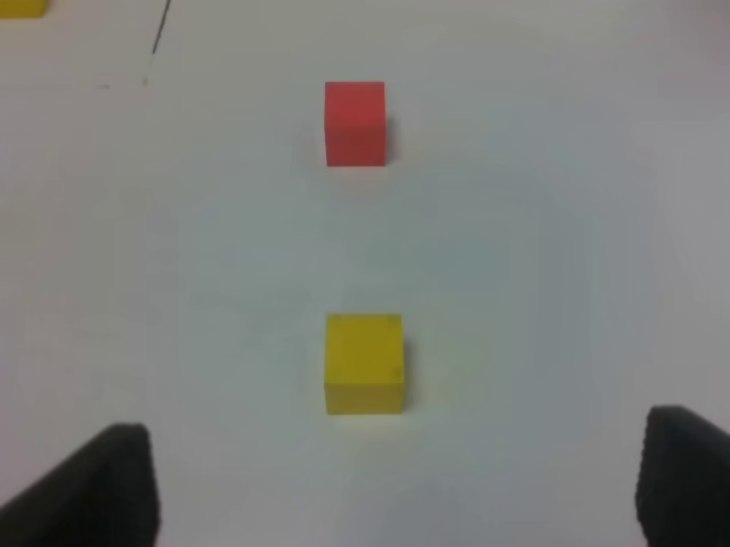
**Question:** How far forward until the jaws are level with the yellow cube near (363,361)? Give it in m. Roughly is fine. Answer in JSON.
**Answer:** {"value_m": 0.20}

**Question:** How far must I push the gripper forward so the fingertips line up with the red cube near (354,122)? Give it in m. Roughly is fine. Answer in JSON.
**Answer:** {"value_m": 0.34}

